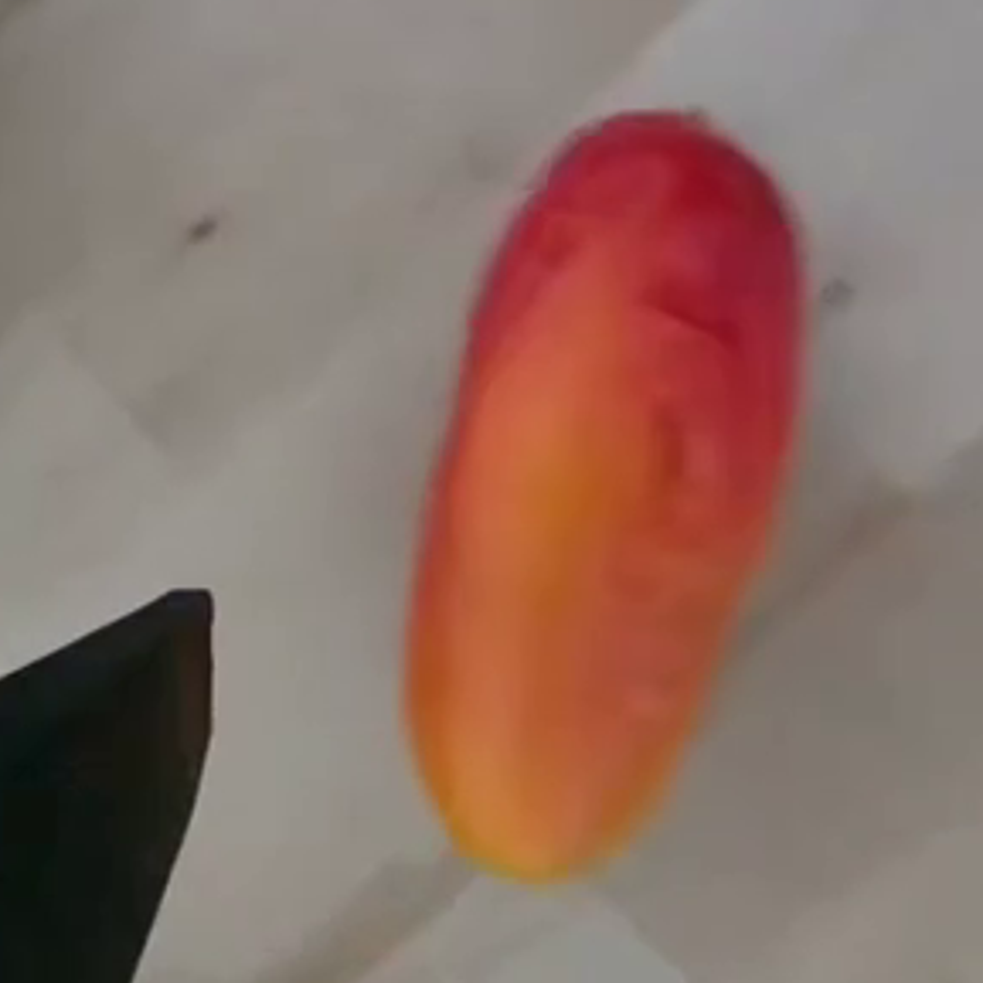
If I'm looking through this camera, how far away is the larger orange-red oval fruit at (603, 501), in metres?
0.150
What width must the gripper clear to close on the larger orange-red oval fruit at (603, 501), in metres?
0.048
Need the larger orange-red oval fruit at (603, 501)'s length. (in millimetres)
114
